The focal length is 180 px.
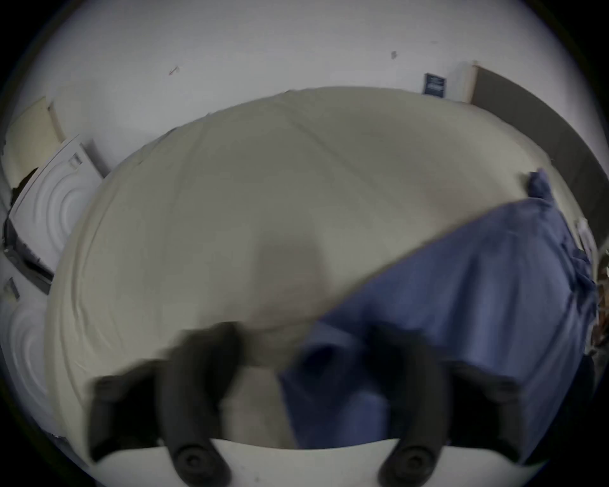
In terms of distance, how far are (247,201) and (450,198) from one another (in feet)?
0.695

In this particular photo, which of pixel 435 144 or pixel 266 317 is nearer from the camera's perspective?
pixel 266 317

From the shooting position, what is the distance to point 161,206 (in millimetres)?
205

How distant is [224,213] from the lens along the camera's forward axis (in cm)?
17.0

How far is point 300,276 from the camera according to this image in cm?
12.2

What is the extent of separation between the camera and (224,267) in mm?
134

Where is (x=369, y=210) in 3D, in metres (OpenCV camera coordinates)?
(0.055, -0.029, 0.146)

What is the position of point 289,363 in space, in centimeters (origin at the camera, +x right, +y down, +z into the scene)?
(-0.9, 7.3, 9.4)

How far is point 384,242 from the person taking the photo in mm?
127

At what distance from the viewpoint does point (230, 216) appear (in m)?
0.166

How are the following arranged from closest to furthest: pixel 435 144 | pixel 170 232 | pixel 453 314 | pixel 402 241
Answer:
pixel 453 314
pixel 402 241
pixel 170 232
pixel 435 144

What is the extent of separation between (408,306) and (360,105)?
18.61 inches

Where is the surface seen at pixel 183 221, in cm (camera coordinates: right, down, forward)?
(-13.7, -2.5, 17.5)

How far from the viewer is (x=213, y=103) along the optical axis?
56.0cm

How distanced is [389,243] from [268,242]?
93mm

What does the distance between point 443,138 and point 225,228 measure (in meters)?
0.372

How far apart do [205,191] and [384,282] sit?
22.0 cm

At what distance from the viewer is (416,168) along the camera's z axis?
17.3 cm

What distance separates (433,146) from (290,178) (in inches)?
9.02

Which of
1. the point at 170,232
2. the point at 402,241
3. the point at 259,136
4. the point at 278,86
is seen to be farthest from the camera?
the point at 278,86

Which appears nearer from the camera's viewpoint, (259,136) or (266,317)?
(266,317)

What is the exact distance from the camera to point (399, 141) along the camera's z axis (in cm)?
21.4

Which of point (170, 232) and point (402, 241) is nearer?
point (402, 241)
